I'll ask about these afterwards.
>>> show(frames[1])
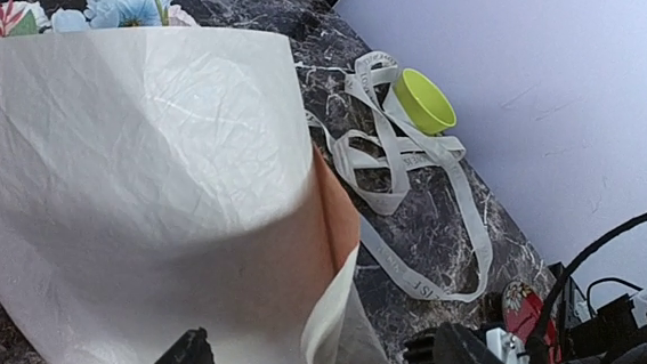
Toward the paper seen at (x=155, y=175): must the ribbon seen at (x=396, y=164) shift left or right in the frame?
left
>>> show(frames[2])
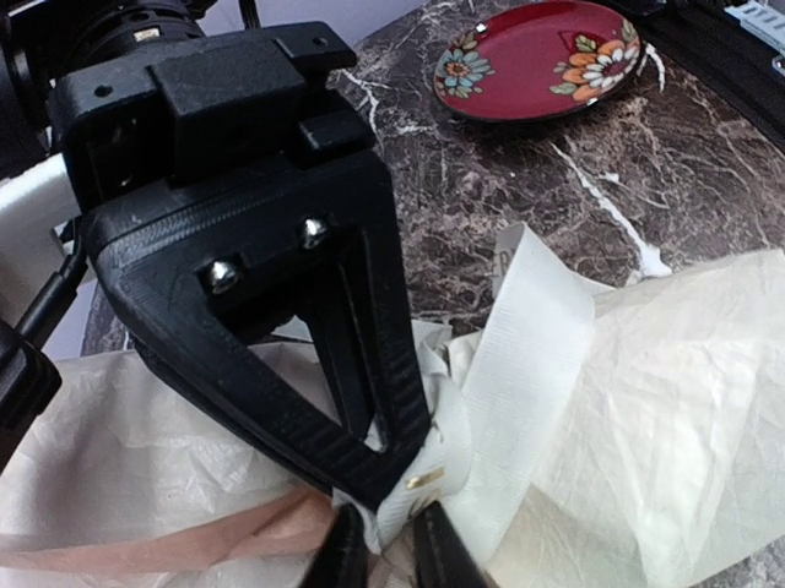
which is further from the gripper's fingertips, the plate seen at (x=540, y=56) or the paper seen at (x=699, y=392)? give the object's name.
the plate
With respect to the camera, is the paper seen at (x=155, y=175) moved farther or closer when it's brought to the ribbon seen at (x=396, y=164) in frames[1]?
farther
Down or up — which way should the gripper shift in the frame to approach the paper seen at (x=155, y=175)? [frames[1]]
up
